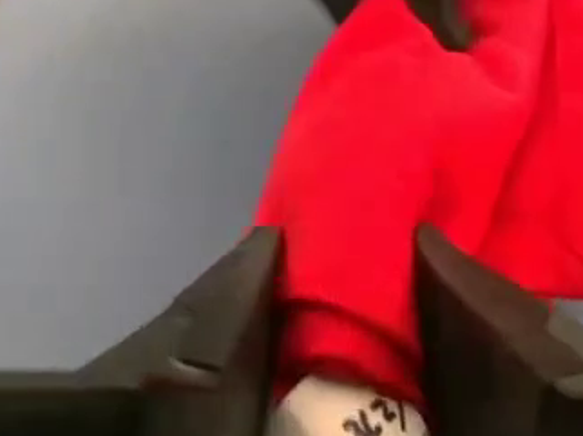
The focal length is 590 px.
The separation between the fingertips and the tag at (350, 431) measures 1.4 in.
